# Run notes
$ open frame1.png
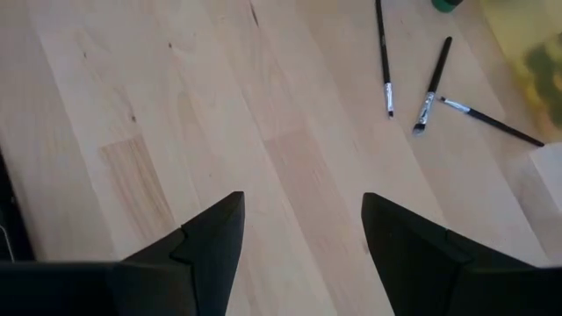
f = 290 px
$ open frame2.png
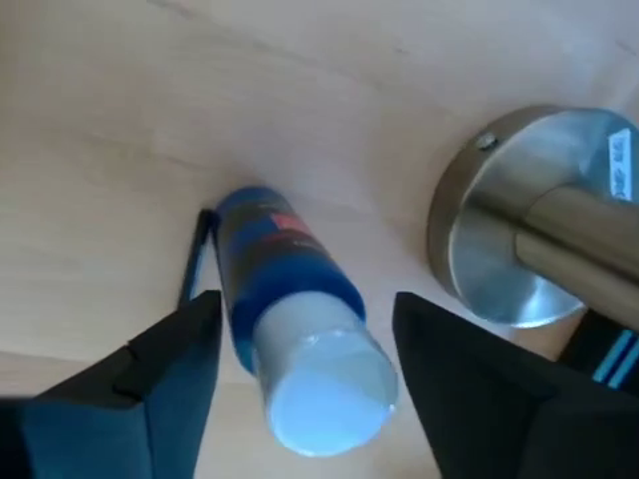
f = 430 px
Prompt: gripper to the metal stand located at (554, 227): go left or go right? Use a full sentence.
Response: Horizontally, the metal stand located at (554, 227) is offset from the gripper to the right.

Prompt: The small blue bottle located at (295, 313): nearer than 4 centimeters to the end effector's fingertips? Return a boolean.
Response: True

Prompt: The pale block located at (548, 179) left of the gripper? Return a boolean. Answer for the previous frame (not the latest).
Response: False

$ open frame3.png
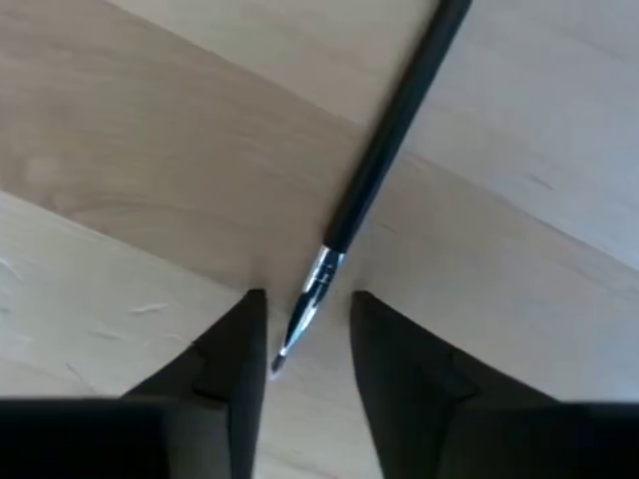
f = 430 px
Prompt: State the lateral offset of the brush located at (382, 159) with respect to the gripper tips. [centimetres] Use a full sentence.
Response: The lateral move that lines the hand up with the brush located at (382, 159) is 1.2 centimeters to the right.

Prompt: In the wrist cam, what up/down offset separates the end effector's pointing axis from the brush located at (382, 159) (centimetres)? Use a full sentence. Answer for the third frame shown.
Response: To bring the jaws onto the brush located at (382, 159) vertically in the wrist view, the gripper should travel 4.0 centimeters up.

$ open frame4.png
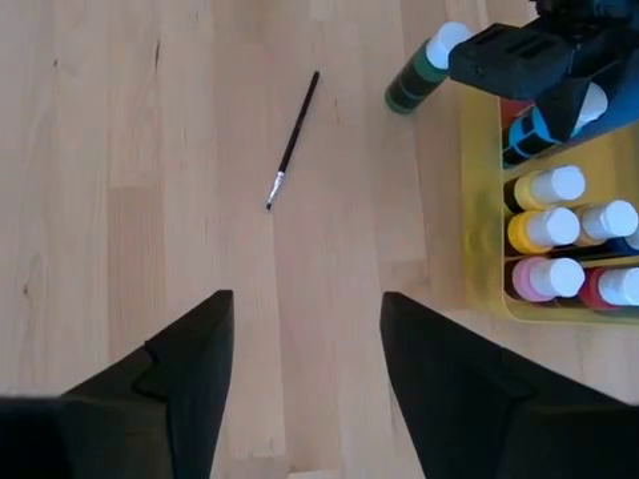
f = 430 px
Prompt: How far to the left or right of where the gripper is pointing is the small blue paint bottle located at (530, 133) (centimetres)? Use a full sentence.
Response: The left-right offset of the small blue paint bottle located at (530, 133) with respect to the end effector is 19.8 centimeters to the right.

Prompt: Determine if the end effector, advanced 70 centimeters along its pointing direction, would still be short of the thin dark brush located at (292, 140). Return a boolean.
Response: False

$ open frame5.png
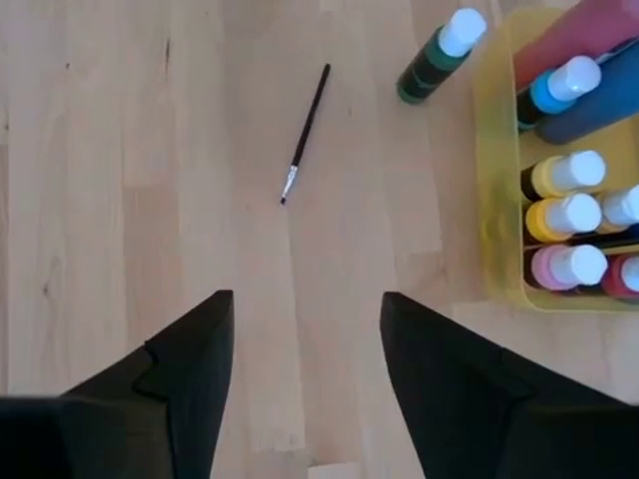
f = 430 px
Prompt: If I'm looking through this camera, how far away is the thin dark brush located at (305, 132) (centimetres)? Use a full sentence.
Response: The estimated depth of the thin dark brush located at (305, 132) from the camera is 39.2 centimeters.

